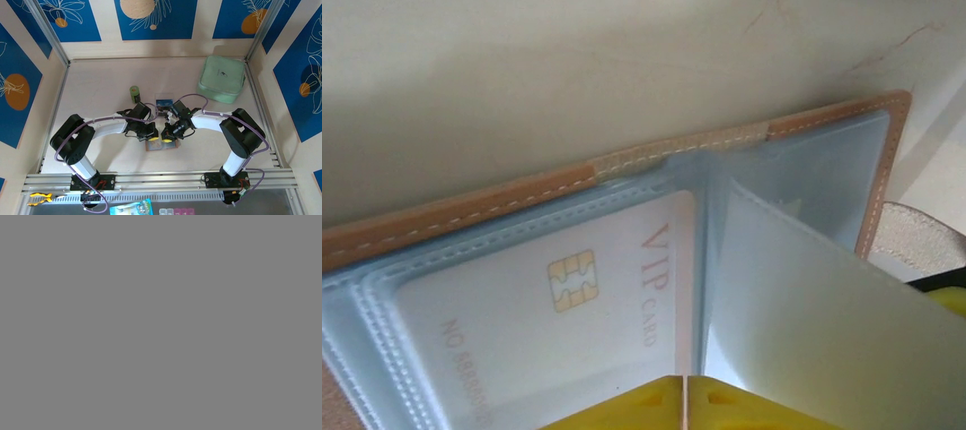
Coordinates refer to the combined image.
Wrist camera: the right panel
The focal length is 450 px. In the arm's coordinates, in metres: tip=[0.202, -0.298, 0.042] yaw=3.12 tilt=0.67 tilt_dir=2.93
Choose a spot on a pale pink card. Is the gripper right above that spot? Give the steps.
Pale pink card: pixel (543, 302)
Spot straight below the gripper: (635, 345)
Gap right in the picture ≈ -0.020 m
Gap up in the picture ≈ 0.024 m
Picture right, in the arm's axes = (cos(yaw), sin(yaw)) = (cos(3.12), sin(3.12)) = (-1.000, 0.022)
Picture up, in the arm's axes = (-sin(yaw), cos(yaw)) = (-0.022, -1.000)
Move = gap right * picture right + gap up * picture up = -0.020 * (-1.000, 0.022) + 0.024 * (-0.022, -1.000) = (0.019, -0.024) m
Goal = tip + move = (0.202, -0.298) + (0.019, -0.024) = (0.221, -0.322) m
Distance to move = sqrt(0.019^2 + (-0.024)^2) = 0.031 m
Lined up (within 0.02 m)? 0.031 >= 0.02, so no
